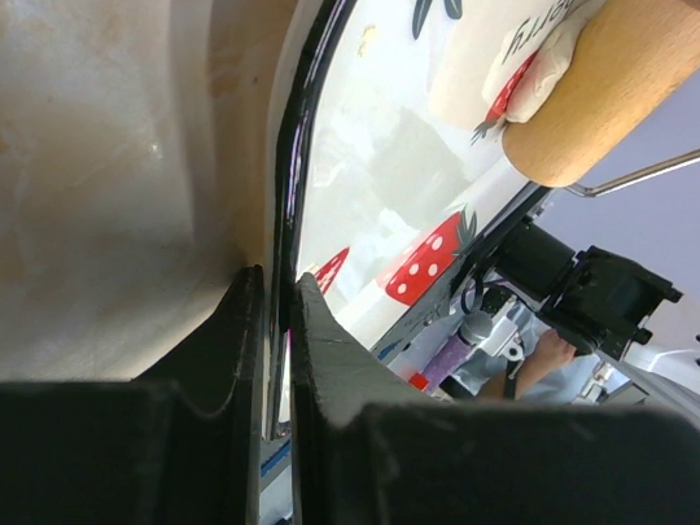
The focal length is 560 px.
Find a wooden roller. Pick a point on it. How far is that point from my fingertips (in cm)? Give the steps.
Where the fingertips would meet: pixel (273, 286), depth ~ 14.9 cm
Wooden roller: pixel (674, 13), depth ~ 18.4 cm
Ahead = object depth - fingertip depth = 18.4 - 14.9 = 3.5 cm
Right of the fingertips ~ 13.4 cm
Down from the fingertips ~ -8.6 cm
Straight-line distance = sqrt(ahead**2 + right**2 + down**2) = sqrt(3.5**2 + 13.4**2 + (-8.6)**2) = 16.3 cm
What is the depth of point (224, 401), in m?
0.071
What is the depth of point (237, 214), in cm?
12.3
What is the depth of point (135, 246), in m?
0.101
